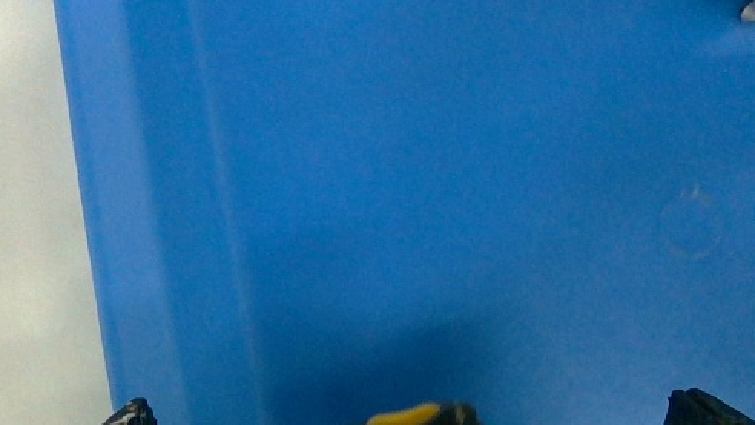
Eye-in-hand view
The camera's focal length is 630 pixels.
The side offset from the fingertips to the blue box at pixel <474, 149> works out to 1.9 cm right.
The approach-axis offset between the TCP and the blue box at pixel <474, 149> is 7.2 cm.
